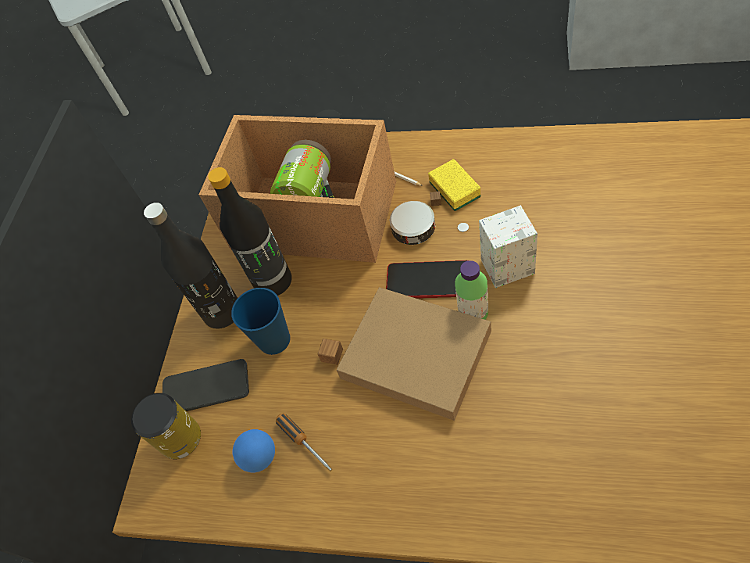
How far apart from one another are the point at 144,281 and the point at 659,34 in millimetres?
1897

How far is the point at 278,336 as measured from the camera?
3.826 ft

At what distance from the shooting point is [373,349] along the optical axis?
114.6 centimetres

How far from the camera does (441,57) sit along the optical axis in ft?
8.84

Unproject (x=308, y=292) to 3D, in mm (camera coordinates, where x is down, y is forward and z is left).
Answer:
(21, 1274, 123)

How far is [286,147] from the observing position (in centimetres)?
135.1

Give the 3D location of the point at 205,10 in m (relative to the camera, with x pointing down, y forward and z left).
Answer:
(-1.241, 3.129, 0.779)

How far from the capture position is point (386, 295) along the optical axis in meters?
1.20

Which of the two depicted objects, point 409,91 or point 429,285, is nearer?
point 429,285

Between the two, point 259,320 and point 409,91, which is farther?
point 409,91

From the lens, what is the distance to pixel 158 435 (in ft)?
3.43

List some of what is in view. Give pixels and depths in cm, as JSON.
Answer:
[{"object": "screwdriver", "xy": [297, 435], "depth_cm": 110.1}, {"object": "bottle", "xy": [472, 291], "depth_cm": 109.8}]

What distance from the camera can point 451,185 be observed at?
4.334ft

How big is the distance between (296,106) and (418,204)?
4.999 feet

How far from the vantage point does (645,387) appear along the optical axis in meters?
1.07

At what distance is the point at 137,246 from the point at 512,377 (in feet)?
3.60

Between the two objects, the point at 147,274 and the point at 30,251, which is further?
the point at 147,274

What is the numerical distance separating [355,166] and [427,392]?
50.2 cm
